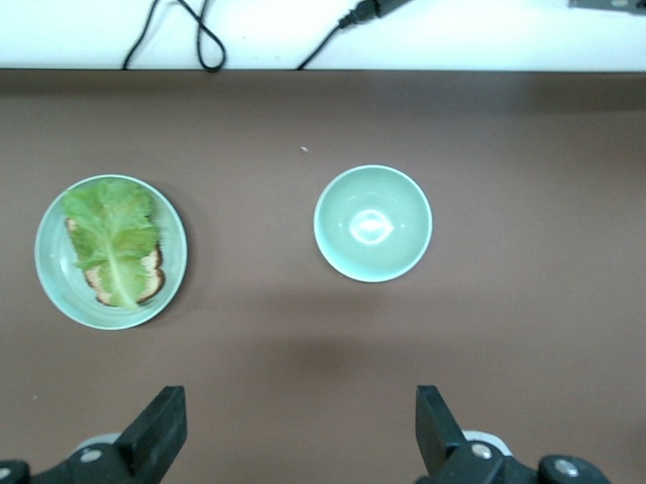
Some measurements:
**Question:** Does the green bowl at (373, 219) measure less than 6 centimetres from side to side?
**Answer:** No

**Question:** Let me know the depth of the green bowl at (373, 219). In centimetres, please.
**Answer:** I'd say 49.0 centimetres.

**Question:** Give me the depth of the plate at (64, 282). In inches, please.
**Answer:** Roughly 20.0 inches.

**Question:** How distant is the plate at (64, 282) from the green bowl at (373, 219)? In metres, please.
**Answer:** Roughly 0.412 metres.

